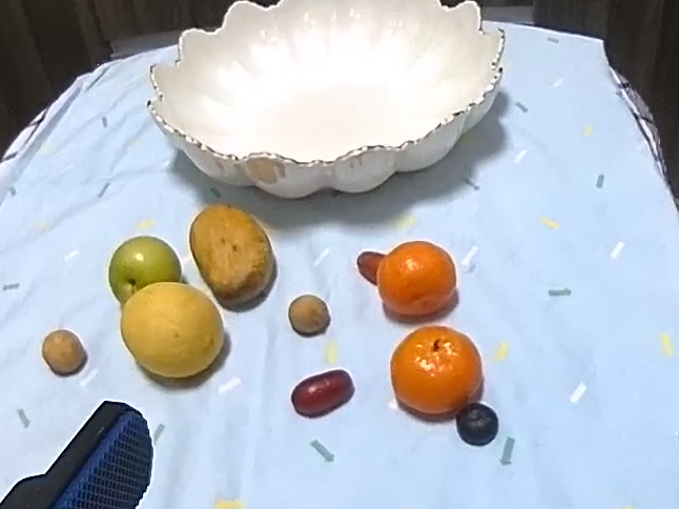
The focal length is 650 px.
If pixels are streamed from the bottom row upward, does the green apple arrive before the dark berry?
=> no
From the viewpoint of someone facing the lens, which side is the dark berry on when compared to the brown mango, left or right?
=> left
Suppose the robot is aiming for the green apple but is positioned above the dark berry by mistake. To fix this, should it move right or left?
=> left
